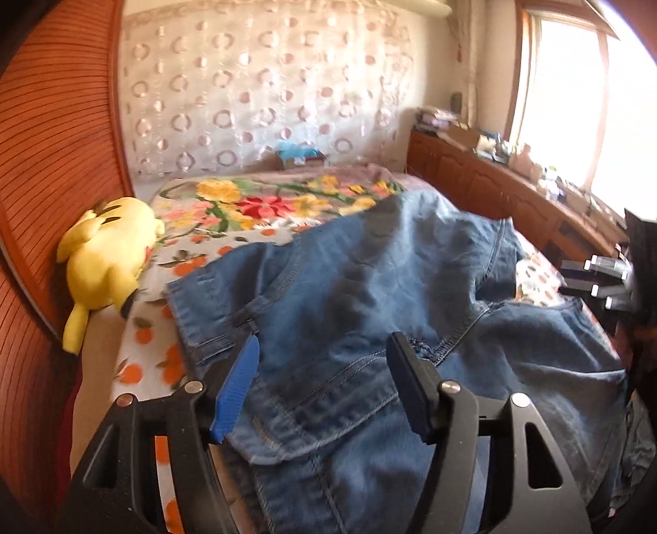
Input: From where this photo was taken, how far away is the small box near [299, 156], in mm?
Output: roughly 1734 millimeters
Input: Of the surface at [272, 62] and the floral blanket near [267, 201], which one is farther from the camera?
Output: the surface at [272, 62]
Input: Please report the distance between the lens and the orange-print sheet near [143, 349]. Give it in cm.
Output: roughly 18.9 centimeters
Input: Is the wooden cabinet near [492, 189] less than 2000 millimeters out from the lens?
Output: yes
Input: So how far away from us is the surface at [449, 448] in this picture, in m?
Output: roughly 0.047 meters
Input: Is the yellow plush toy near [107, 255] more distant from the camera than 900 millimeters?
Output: no
